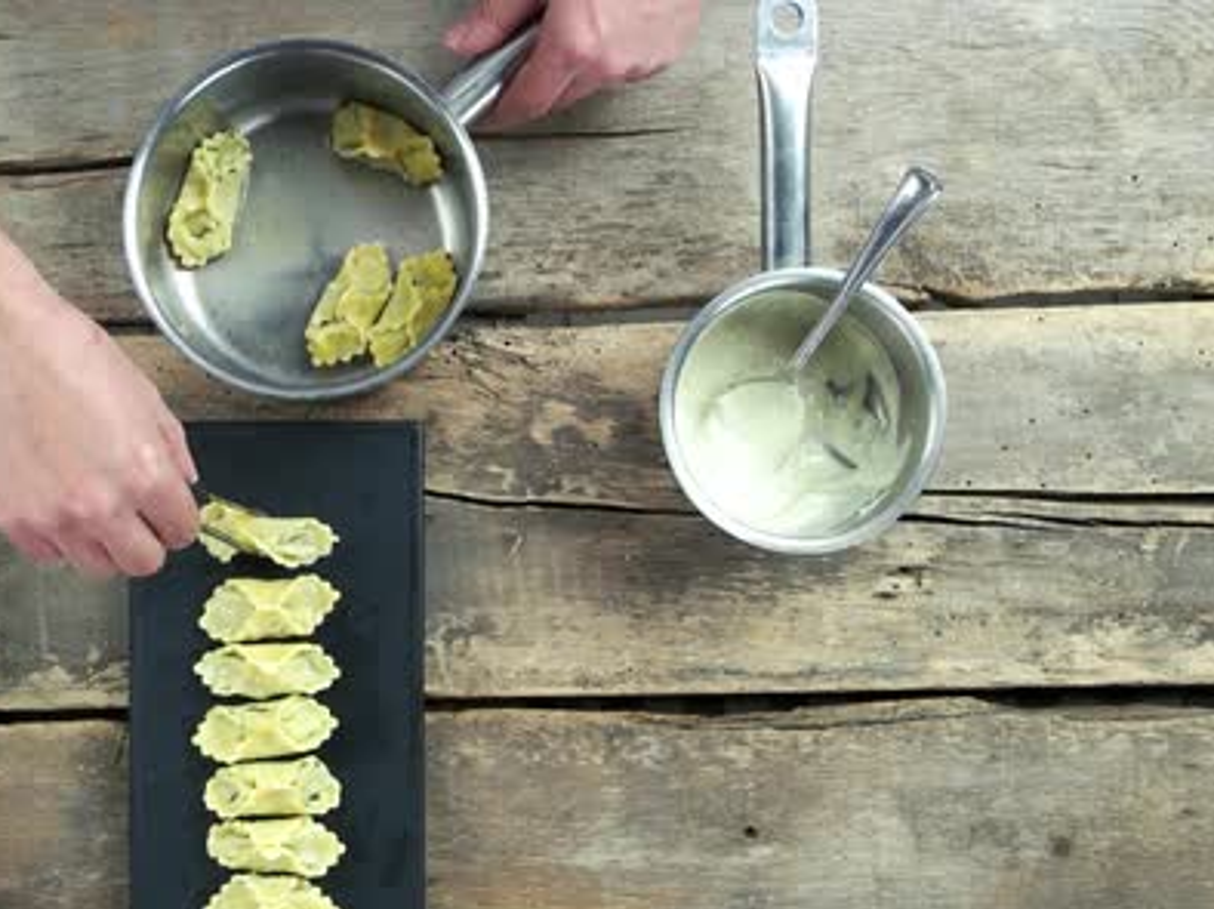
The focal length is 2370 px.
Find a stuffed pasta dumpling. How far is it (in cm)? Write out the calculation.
Pixel: (266, 608)
Endpoints: (198, 620), (337, 596)
Size in the image = √((337 - 198)² + (620 - 596)²) = 141 px
True size ≈ 6.4 cm
Distance = focal length · true size / size in the image = 2370 · 6.4 / 141 = 107.6 cm
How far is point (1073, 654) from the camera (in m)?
1.102
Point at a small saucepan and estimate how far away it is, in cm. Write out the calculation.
Pixel: (306, 204)
Endpoints: (164, 334), (534, 26)
Size in the image = √((534 - 164)² + (334 - 26)²) = 481 px
True size ≈ 22.2 cm
Distance = focal length · true size / size in the image = 2370 · 22.2 / 481 = 109.4 cm
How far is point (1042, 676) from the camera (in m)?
1.103
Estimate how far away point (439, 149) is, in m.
1.071
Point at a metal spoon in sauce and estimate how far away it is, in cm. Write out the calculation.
Pixel: (784, 383)
Endpoints: (765, 426), (932, 174)
Size in the image = √((932 - 765)² + (426 - 174)²) = 302 px
True size ≈ 13.6 cm
Distance = focal length · true size / size in the image = 2370 · 13.6 / 302 = 106.7 cm
